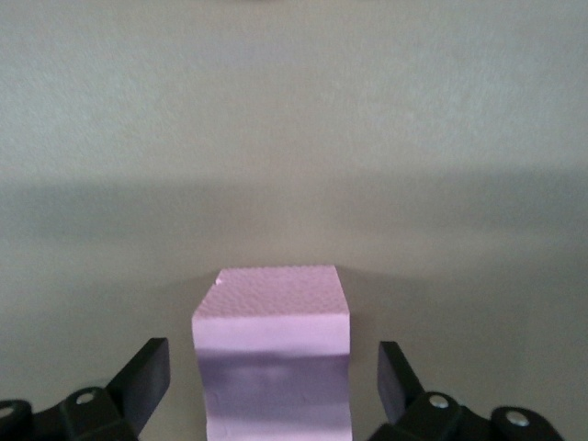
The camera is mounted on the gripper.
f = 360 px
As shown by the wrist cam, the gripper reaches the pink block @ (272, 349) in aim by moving up.
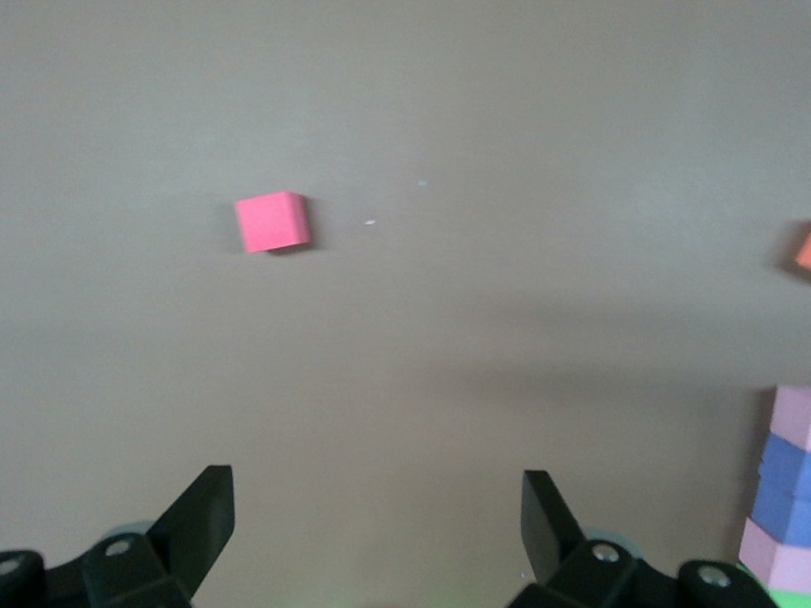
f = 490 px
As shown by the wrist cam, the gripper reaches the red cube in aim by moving up.
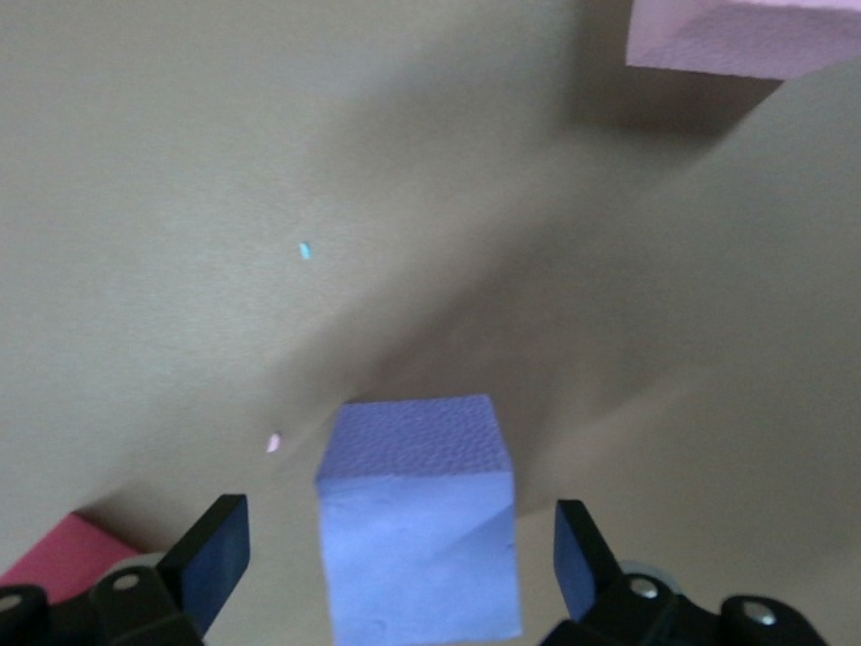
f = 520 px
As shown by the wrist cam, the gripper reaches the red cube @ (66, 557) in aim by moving down.
